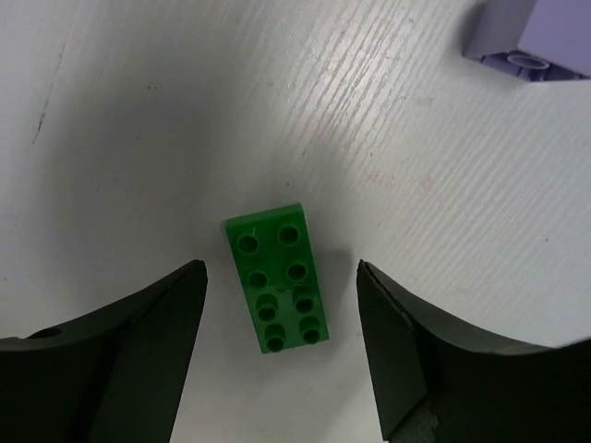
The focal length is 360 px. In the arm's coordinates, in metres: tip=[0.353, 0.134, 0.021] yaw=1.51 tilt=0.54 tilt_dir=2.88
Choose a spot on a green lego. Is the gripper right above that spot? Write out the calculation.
Green lego: at (270, 242)
Where the gripper would land: (280, 267)
Offset right in the picture ≈ -0.004 m
Offset up in the picture ≈ 0.012 m
Picture right, in the arm's axes = (cos(yaw), sin(yaw)) = (cos(1.51), sin(1.51)) = (0.061, 0.998)
Picture up, in the arm's axes = (-sin(yaw), cos(yaw)) = (-0.998, 0.061)
Move = offset right × picture right + offset up × picture up = -0.004 × (0.061, 0.998) + 0.012 × (-0.998, 0.061) = (-0.012, -0.003) m
Target = tip + move = (0.353, 0.134) + (-0.012, -0.003) = (0.341, 0.131) m
Distance to move = √((-0.012)² + (-0.003)²) = 0.012 m
Lined up (within 0.02 m)? 0.012 < 0.02, so yes
